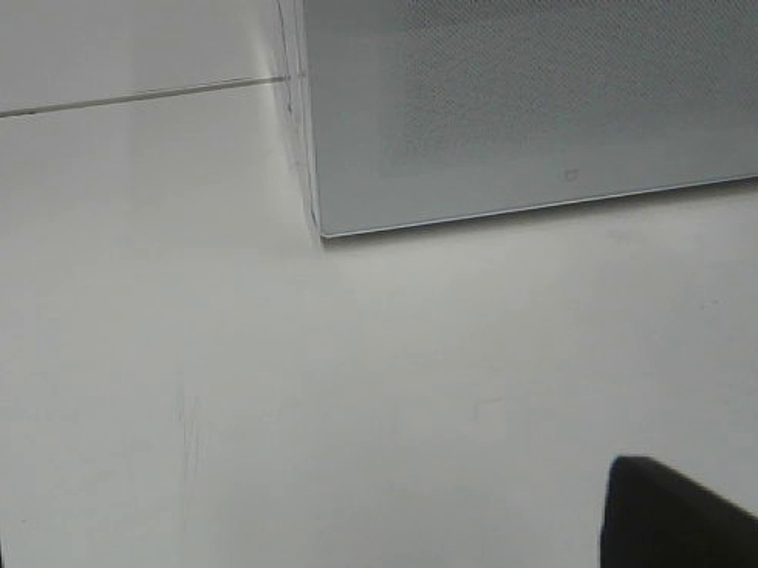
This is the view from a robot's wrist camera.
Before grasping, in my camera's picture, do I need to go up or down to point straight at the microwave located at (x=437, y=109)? up
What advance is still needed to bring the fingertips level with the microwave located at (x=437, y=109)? around 376 millimeters
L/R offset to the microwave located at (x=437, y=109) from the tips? right: 85 millimeters
